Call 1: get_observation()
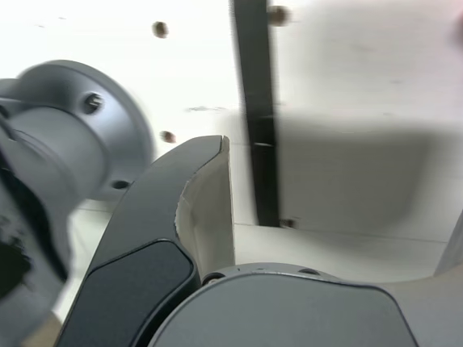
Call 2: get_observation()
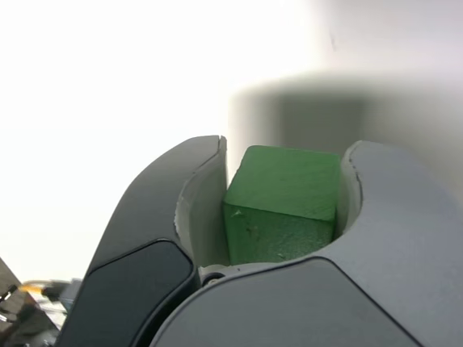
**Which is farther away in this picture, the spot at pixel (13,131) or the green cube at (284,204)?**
I think the spot at pixel (13,131).

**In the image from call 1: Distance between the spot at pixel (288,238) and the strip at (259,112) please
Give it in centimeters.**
Estimated: 10.2 centimeters.

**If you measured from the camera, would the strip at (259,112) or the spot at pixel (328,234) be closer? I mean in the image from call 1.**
The strip at (259,112) is closer.

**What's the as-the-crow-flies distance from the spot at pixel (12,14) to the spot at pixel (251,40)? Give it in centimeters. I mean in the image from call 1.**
Best guess: 14.6 centimeters.

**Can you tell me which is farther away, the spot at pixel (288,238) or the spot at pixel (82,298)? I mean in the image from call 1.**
The spot at pixel (288,238), I'd say.

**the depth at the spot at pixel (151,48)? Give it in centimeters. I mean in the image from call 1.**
17.5 centimeters, roughly.

